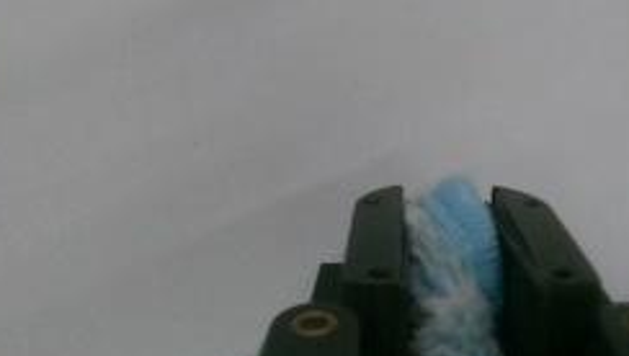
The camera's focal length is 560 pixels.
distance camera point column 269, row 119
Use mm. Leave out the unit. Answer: 129
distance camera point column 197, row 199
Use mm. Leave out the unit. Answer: 123
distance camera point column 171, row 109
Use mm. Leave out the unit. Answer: 132
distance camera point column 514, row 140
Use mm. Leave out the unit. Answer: 123
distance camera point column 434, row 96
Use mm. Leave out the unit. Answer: 128
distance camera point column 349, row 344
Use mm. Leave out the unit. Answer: 65
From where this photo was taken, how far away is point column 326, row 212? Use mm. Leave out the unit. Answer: 120
